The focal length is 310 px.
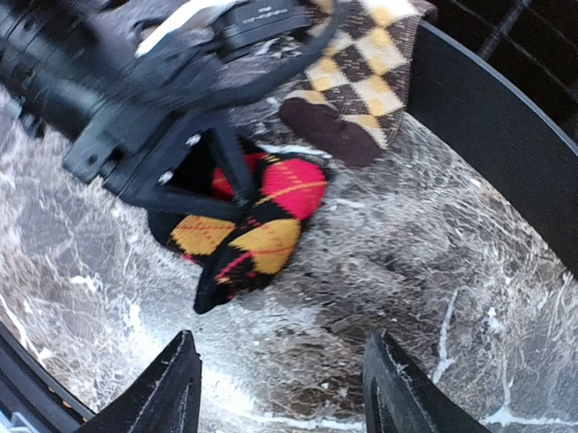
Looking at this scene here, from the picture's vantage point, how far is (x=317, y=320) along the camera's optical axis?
0.557 ft

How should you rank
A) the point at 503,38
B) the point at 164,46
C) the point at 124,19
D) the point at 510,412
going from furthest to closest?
the point at 124,19 > the point at 503,38 > the point at 510,412 > the point at 164,46

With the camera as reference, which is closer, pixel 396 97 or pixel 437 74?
pixel 437 74

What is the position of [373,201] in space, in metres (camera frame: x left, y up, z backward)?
(-0.058, 0.009, -0.187)

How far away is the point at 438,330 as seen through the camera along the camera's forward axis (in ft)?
0.529

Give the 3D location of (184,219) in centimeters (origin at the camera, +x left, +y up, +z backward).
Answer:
(5.5, -0.3, -17.2)

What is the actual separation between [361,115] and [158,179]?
0.135 m

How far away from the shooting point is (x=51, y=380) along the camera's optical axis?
16.6 cm

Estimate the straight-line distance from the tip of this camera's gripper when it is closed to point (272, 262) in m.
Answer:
0.064

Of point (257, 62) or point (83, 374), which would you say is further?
point (257, 62)

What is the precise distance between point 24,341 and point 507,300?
1.177ft

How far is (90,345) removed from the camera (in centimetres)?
17.3

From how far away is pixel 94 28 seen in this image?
9.8 centimetres

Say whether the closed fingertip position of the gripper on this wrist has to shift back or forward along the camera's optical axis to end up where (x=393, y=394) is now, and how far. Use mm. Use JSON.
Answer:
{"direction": "back", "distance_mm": 28}

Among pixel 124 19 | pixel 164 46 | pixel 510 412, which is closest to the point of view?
pixel 164 46

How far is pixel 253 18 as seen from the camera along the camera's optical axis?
0.135m

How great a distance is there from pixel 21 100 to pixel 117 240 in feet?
0.391

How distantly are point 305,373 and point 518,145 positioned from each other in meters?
0.182

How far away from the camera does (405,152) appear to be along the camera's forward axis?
0.641 ft

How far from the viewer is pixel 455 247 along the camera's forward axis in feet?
0.573

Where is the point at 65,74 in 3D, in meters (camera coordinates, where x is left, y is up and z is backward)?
(0.085, 0.056, -0.093)

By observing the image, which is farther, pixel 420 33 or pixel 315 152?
pixel 315 152

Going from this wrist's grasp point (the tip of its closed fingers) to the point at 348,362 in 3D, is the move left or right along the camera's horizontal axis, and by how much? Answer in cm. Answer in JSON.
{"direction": "right", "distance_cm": 3.9}

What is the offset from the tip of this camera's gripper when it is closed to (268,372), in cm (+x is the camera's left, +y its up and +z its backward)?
(0.7, -3.9, -6.9)

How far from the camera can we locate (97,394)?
0.162 metres

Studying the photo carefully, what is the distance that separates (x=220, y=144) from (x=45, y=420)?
0.249 meters

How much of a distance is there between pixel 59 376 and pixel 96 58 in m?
0.215
